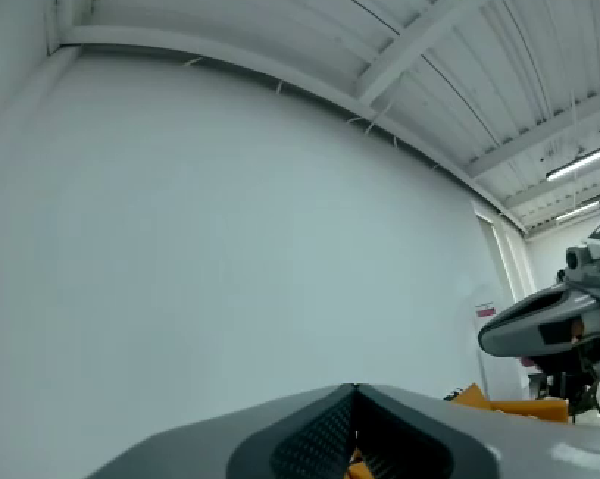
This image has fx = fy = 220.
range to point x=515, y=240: 368.5cm
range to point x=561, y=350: 8.1cm
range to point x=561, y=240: 341.9cm
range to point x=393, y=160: 183.8cm
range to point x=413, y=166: 202.0cm
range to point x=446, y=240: 170.9cm
